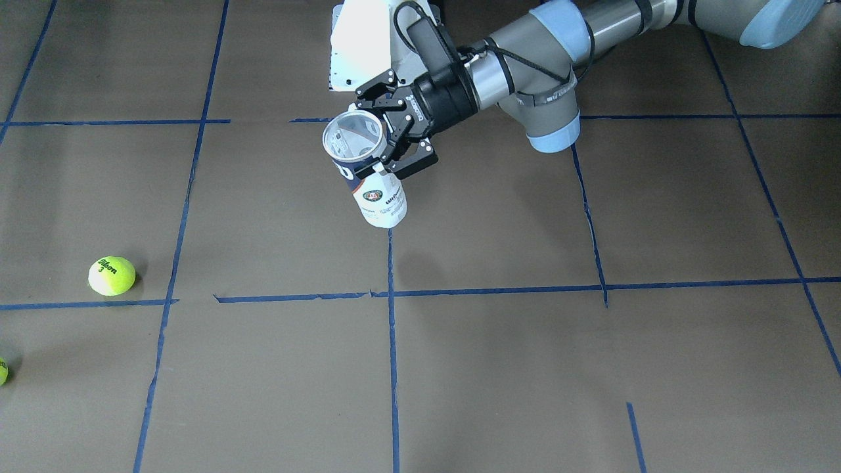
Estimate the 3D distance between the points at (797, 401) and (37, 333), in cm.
132.1
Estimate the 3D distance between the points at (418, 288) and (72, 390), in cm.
59.8
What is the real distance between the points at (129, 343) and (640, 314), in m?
0.910
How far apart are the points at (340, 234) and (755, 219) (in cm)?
84.5
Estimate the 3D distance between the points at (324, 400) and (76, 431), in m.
0.390
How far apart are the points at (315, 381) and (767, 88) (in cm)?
121.5
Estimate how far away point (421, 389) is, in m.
0.771
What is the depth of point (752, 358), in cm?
81.4
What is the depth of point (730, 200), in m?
0.959
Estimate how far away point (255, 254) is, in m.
0.854
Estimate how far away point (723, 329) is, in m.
0.840
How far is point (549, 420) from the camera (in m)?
0.759
